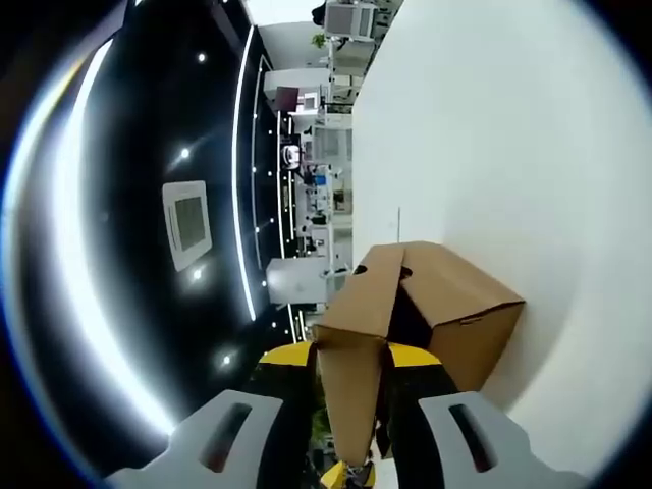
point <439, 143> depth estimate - 23 centimetres
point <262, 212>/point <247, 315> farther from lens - Point <262, 212>
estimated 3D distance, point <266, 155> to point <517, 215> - 646 centimetres
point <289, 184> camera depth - 597 centimetres
